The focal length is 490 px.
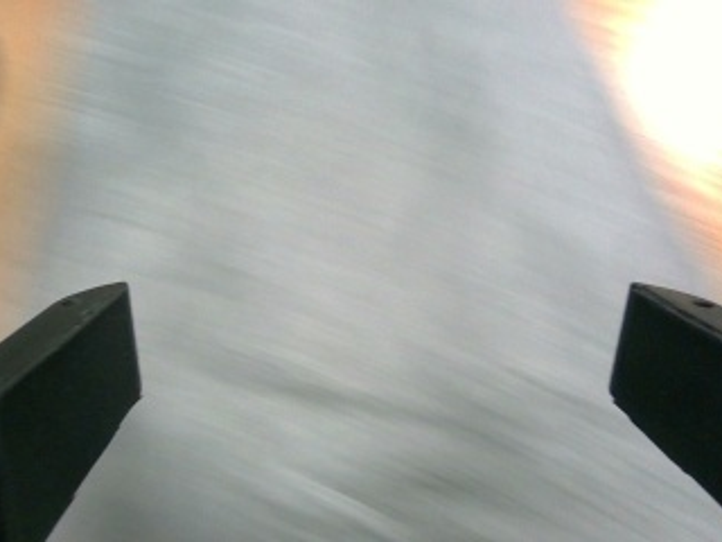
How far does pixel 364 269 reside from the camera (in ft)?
0.533

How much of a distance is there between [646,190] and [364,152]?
10.1 centimetres

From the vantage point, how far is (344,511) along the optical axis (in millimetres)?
129

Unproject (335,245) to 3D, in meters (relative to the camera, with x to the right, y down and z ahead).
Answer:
(-0.009, -0.009, 0.166)

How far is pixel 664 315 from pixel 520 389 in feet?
0.223

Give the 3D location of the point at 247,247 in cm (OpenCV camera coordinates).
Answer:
(-3.9, -0.8, 16.5)

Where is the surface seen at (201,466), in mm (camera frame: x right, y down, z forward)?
(-44, 54, 133)

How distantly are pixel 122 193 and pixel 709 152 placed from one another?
21.7cm

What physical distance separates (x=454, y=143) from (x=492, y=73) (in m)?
0.042

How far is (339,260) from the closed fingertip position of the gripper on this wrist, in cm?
5.3

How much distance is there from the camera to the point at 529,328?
0.507 ft

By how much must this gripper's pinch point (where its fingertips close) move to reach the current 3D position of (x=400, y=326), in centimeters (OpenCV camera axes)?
(1.1, 1.1, 4.1)

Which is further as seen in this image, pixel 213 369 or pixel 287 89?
pixel 287 89

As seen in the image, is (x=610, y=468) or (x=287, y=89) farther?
(x=287, y=89)

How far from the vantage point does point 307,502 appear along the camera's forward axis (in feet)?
0.427

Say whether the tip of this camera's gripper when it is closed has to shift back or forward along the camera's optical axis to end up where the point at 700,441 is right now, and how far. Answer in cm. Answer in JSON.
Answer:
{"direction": "back", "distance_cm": 3.5}

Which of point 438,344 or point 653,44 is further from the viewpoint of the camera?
point 653,44

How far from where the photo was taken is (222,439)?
0.136m

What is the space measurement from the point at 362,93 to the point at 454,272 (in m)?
0.086

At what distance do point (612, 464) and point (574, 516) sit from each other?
0.018m

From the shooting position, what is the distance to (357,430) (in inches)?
5.46

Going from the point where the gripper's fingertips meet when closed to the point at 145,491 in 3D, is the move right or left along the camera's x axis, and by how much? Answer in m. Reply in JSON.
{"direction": "left", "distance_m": 0.060}

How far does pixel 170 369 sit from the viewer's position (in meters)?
0.145

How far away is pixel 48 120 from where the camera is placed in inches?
7.46

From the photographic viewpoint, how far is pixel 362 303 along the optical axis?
157 mm
